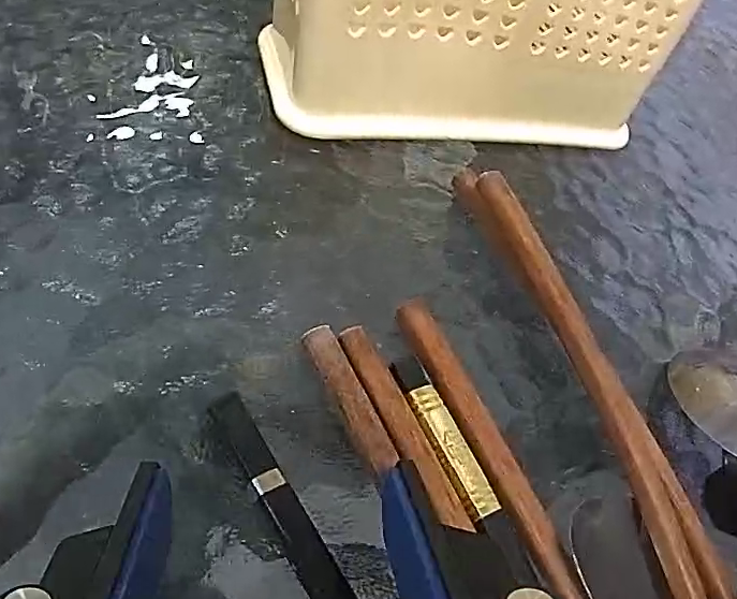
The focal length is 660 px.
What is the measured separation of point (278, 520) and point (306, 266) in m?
0.066

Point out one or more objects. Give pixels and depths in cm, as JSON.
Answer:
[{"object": "brown-handled ladle", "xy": [733, 411], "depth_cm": 15.8}, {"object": "black chopstick", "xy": [277, 508], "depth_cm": 13.0}]

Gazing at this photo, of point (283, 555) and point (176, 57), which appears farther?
point (176, 57)

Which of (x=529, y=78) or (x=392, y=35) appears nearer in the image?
(x=392, y=35)

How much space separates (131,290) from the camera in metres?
0.152

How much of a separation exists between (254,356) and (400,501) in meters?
0.058

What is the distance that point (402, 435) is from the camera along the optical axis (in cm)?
13.8

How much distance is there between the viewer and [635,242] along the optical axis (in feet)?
0.672

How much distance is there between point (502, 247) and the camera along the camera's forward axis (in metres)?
0.184

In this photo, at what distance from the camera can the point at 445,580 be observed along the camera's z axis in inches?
3.31

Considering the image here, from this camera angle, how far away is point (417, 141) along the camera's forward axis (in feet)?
0.681

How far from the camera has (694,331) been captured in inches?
7.41

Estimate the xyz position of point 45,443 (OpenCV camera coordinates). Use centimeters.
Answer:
(-6.7, 3.1, 12.5)

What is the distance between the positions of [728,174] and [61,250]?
25.4 centimetres

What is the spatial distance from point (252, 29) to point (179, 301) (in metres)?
0.125

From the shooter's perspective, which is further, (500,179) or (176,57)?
(176,57)

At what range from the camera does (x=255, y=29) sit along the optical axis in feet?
0.750

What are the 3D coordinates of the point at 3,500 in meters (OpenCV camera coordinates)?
(-0.073, 0.041, 0.115)
